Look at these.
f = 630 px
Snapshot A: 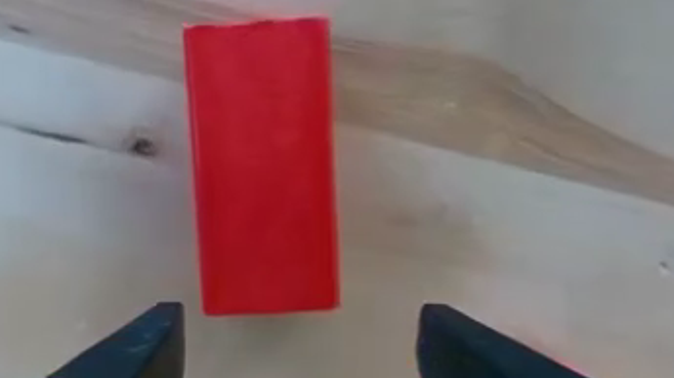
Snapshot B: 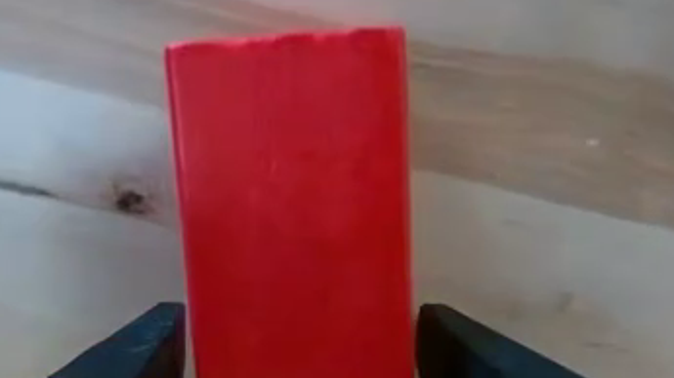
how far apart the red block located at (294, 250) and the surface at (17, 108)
62 mm

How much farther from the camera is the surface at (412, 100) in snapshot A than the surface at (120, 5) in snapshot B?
55 mm

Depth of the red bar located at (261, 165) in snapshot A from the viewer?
128 mm

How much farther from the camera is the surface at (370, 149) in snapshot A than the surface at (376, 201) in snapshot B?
79 mm

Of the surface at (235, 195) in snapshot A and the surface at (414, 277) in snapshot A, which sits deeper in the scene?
the surface at (414, 277) in snapshot A

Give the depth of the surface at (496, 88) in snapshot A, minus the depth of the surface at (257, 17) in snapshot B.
57 mm

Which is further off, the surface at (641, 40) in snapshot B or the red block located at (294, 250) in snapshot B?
the surface at (641, 40) in snapshot B

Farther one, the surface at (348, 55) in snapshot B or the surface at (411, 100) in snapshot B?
the surface at (411, 100) in snapshot B

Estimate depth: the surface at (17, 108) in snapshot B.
108 mm

